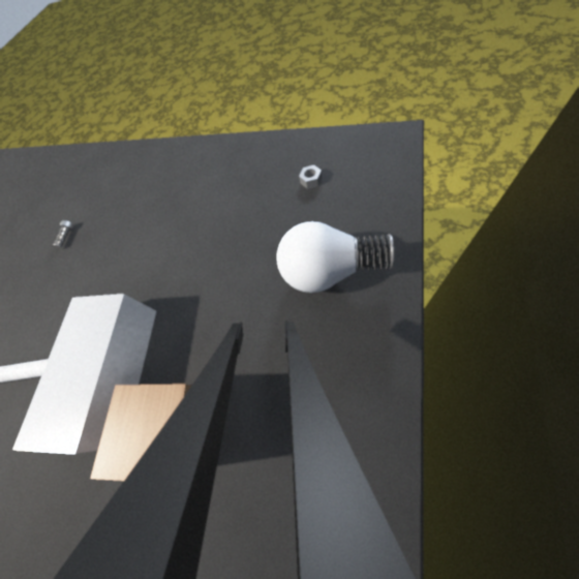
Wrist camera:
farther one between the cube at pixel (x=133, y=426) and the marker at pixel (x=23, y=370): The marker
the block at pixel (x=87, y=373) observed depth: 187 mm
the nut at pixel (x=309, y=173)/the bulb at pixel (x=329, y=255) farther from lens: The nut
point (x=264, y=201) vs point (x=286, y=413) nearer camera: Point (x=286, y=413)
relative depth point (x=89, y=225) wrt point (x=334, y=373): 126 mm
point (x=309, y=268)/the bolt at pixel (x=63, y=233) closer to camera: Point (x=309, y=268)
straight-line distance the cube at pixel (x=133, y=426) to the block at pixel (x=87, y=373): 64 mm
